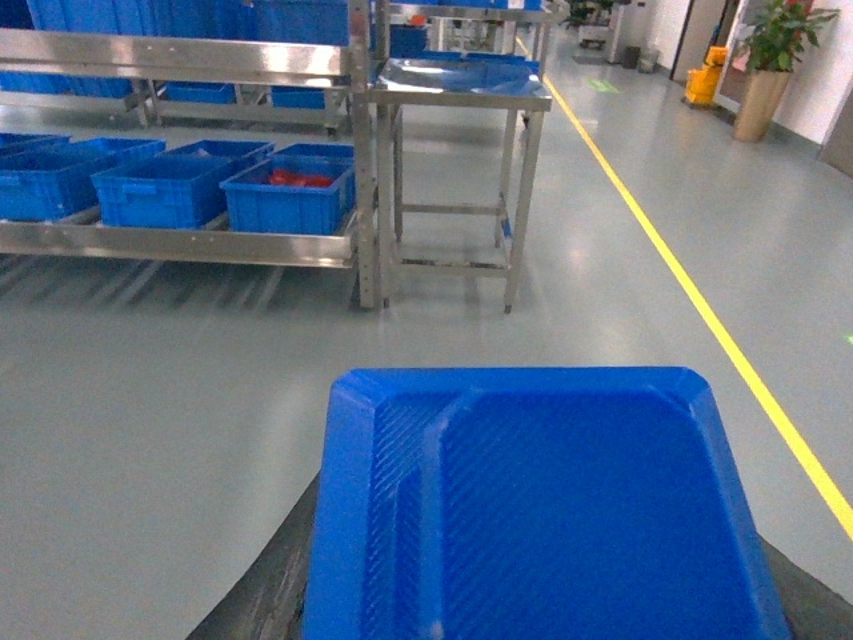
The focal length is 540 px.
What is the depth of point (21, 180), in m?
1.666
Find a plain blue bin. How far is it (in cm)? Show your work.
Location: (261, 207)
Edges: (226, 192), (346, 197)
Apparent span = √((346 - 226)² + (197 - 192)²) = 120 px
Physical span ≈ 36.8 cm
Distance from the camera = focal length × physical span / apparent span = 540 × 36.8 / 120 = 165.6 cm
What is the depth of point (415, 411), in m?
0.071
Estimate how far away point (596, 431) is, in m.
0.066
